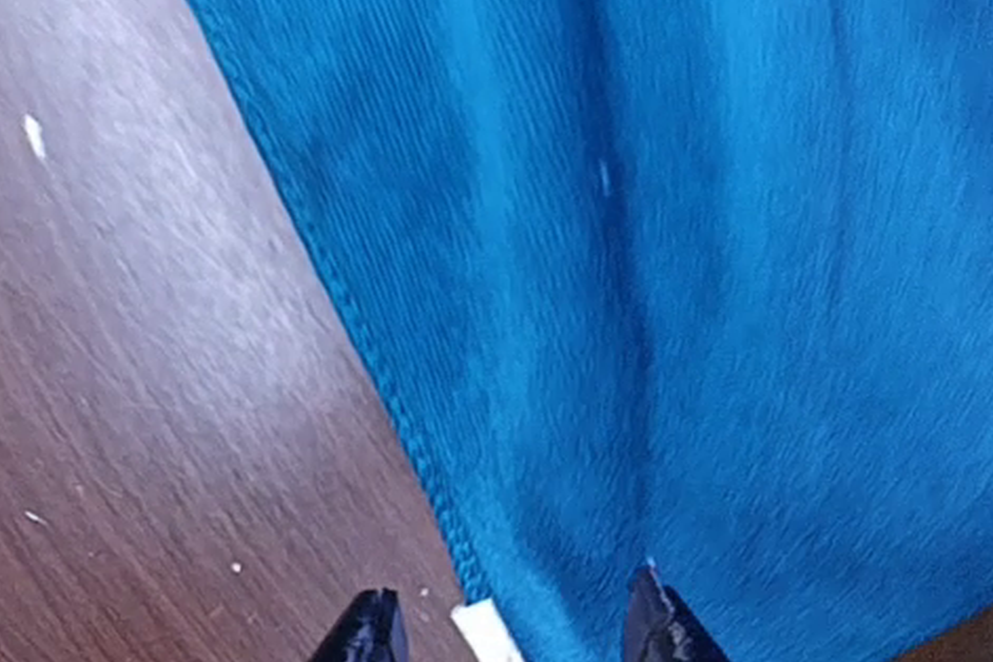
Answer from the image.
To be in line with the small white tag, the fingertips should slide 0.6 cm to the left.
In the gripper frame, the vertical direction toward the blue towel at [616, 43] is up.
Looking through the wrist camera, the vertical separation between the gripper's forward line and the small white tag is 4.0 cm down.
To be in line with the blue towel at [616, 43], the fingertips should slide 1.6 cm to the right.
